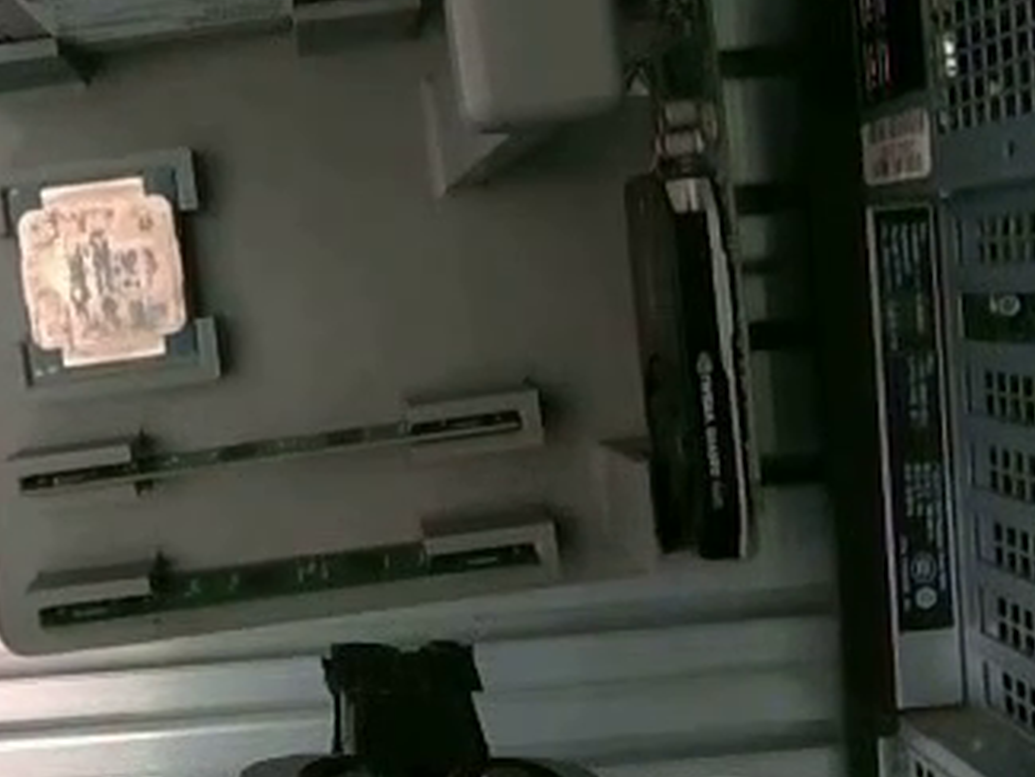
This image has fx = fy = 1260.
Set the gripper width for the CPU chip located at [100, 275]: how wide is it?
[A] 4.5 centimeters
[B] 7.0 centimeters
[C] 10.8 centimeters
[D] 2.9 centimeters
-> A
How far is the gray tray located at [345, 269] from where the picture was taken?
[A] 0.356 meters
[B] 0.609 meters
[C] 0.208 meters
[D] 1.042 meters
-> A
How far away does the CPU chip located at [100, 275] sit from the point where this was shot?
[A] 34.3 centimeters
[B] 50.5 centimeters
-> A
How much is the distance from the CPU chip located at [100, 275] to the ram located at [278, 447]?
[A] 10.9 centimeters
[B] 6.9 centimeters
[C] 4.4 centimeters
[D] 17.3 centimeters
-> B
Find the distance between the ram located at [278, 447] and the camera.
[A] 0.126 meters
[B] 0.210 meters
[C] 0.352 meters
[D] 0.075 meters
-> C
